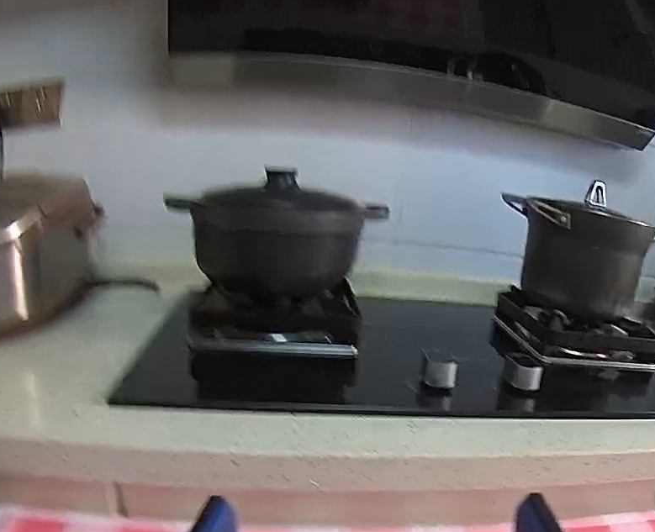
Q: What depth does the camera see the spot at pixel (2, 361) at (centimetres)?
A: Around 56.0 centimetres.
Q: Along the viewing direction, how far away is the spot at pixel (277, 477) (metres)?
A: Around 0.415 metres.
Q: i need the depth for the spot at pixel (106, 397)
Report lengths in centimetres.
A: Around 47.4 centimetres.
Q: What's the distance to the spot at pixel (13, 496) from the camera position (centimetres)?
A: Around 42.3 centimetres.
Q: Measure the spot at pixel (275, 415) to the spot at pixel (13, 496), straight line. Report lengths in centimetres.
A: Around 29.3 centimetres.
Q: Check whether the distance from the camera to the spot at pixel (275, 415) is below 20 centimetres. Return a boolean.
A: False
